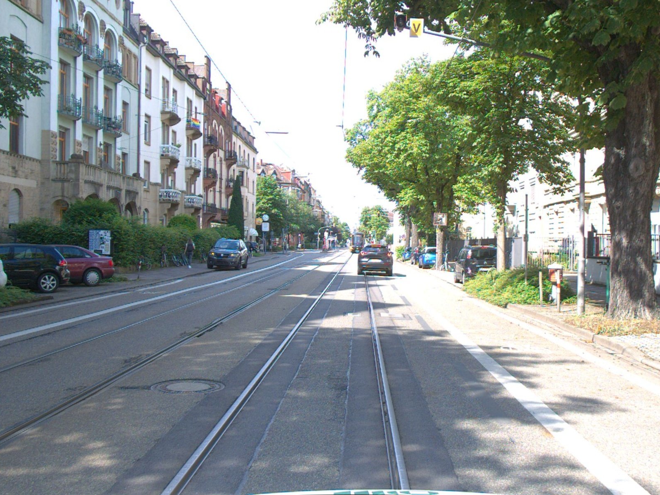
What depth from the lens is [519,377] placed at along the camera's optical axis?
8067mm

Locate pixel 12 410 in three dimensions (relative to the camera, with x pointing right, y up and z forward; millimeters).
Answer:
(-2879, -1415, 6160)

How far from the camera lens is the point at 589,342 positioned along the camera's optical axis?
11.4 m

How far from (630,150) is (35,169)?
30.8 meters

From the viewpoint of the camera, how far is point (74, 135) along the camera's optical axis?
38.5 m

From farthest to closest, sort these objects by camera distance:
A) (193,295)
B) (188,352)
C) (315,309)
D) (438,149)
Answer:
(438,149) > (193,295) > (315,309) > (188,352)

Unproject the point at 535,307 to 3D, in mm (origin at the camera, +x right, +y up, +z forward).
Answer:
(5241, -1459, 16819)

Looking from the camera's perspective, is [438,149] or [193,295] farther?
[438,149]

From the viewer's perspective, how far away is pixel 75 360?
28.7 feet

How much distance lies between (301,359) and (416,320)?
5365mm

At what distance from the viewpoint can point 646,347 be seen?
10290 mm

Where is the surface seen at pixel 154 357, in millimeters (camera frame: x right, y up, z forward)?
(-2349, -1412, 9021)

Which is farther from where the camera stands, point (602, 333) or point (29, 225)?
point (29, 225)

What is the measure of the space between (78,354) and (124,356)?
594mm

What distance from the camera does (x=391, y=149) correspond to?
134 ft

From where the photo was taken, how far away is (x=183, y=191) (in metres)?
62.4

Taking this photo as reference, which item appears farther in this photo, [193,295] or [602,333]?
[193,295]

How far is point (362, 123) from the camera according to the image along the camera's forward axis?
197 ft

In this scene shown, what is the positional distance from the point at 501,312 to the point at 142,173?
3972 cm

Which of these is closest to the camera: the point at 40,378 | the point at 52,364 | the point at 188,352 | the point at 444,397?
the point at 444,397

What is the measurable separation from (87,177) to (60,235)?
6.86 metres

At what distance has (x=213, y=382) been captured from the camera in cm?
753

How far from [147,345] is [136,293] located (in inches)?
447
